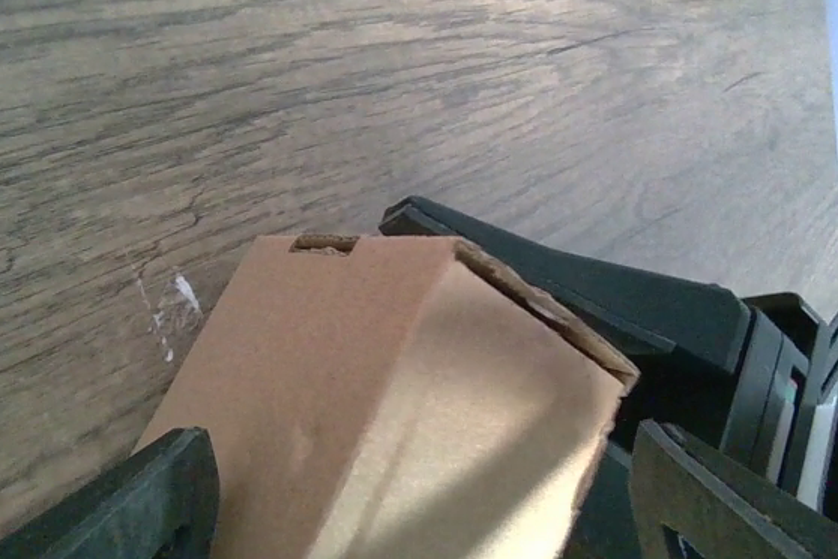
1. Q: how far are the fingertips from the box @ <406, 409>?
Distance from the fingertips to the box @ <406, 409>: 12 millimetres.
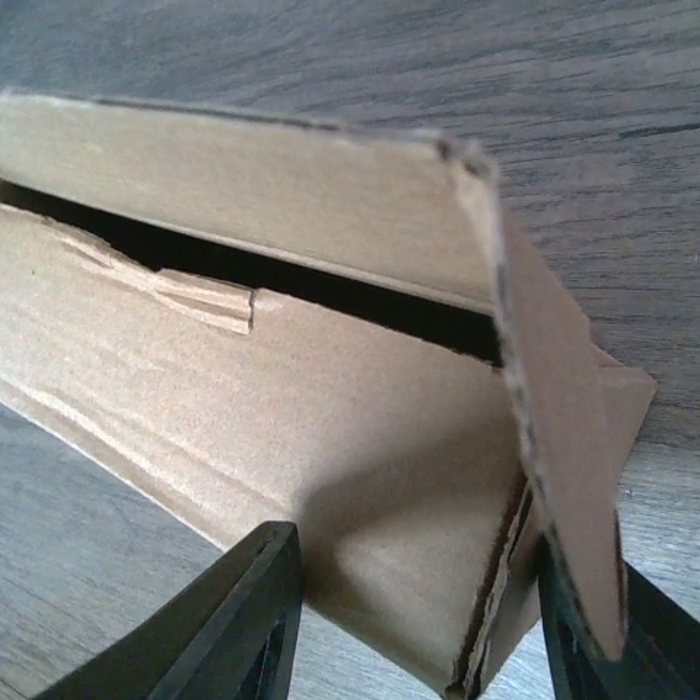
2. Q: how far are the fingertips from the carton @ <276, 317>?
Distance from the fingertips to the carton: 48 millimetres.
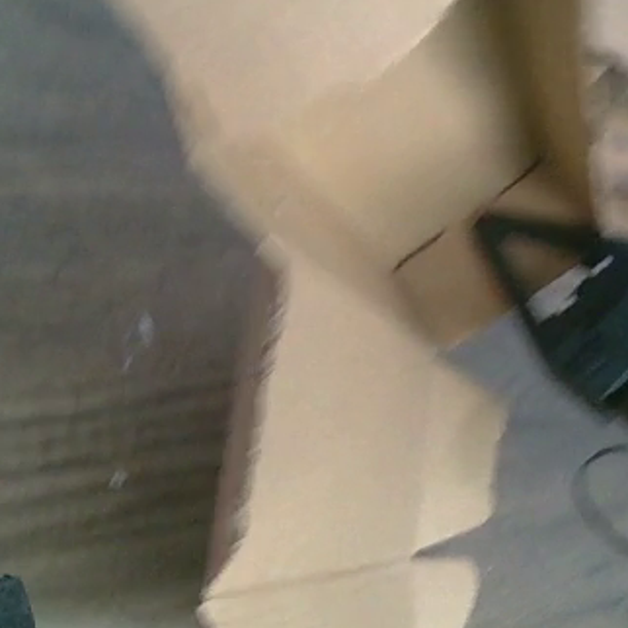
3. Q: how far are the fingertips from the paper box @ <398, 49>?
Distance from the fingertips to the paper box: 122 millimetres.
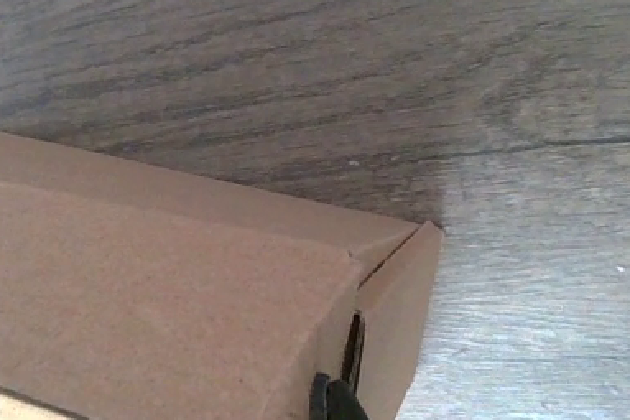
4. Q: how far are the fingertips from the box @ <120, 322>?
Distance from the fingertips to the box: 32 millimetres.
